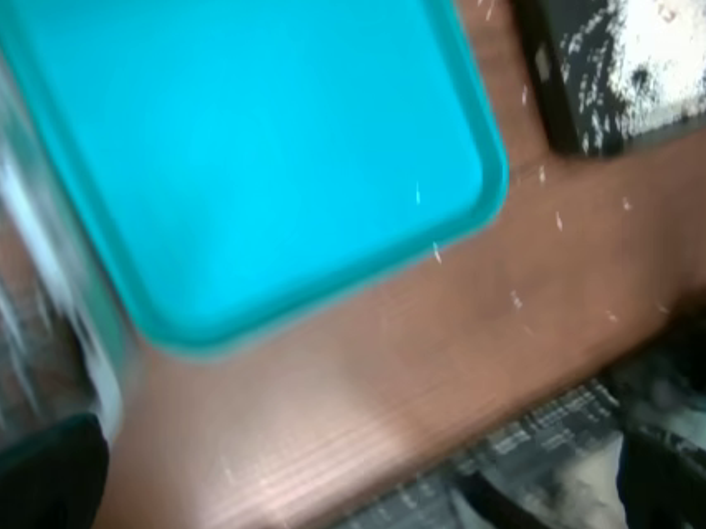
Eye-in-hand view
Estimate the camera's range to point (534, 424). No need to be exact. Don't use digits.

Forty-six centimetres.

Estimate the camera's range to point (141, 255). No need to be exact. Don't use digits.

Thirty-six centimetres.

Estimate the camera's range to point (425, 387). No need to be exact. Don't use digits.

Forty-three centimetres.

Estimate the camera's range to point (650, 114). No need to be exact. Don't use digits.

Forty-nine centimetres.

Estimate the camera's range to point (587, 17). No need to be exact. Don't use digits.

Forty-seven centimetres.

Estimate the camera's range to point (12, 48). No need to be exact. Don't use digits.

Thirty-three centimetres.

I want to know how far point (425, 387) is from point (650, 114). No need to be exact. Don't use digits.

Thirty-three centimetres.

For this image, determine the depth of point (366, 240). No need to be exact. Don't use digits.

Forty-one centimetres.

